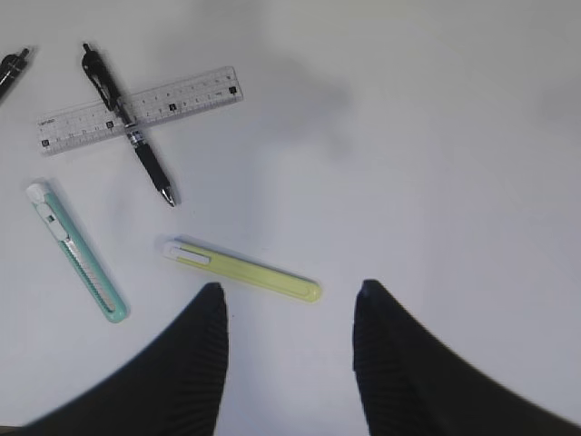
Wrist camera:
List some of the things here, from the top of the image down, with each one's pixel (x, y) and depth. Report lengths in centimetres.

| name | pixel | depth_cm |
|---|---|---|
| black pen | [93, 64] | 35.4 |
| black pen | [12, 65] | 35.6 |
| clear plastic ruler | [70, 128] | 34.8 |
| teal utility knife | [45, 203] | 35.2 |
| yellow utility knife | [286, 283] | 35.3 |

